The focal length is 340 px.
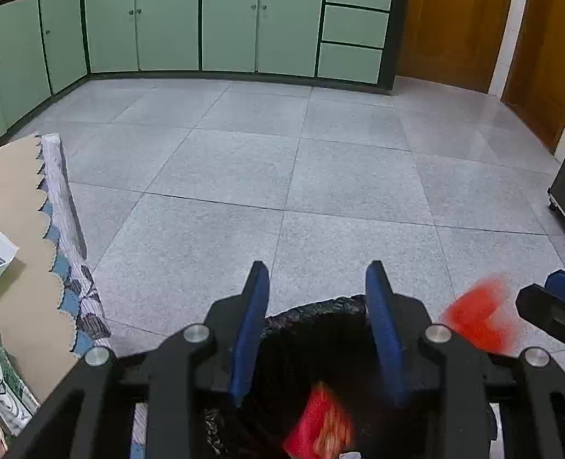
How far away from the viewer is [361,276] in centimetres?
88.0

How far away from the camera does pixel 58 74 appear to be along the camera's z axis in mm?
1706

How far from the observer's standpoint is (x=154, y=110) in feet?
5.264

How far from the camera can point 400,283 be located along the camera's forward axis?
859mm

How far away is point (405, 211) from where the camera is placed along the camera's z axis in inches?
42.70

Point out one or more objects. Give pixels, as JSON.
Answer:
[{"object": "black-lined bin", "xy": [316, 313]}, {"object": "red wrapper", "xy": [319, 428]}, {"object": "desk", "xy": [14, 170]}]

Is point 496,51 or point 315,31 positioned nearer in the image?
point 315,31

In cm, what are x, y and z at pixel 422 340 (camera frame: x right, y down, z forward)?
(3.3, 2.8, 7.5)

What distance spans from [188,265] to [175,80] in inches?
61.99

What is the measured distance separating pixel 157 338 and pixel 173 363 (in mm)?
731

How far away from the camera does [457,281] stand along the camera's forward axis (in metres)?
0.860

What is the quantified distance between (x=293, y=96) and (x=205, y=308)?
1388 mm

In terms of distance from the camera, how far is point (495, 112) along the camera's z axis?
6.196 feet

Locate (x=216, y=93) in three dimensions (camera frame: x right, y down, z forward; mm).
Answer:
(-391, -756, 1781)

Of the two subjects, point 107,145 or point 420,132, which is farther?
point 420,132

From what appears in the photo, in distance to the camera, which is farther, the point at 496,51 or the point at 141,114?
the point at 496,51

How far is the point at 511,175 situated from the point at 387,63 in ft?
3.215

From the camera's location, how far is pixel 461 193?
1.174 metres
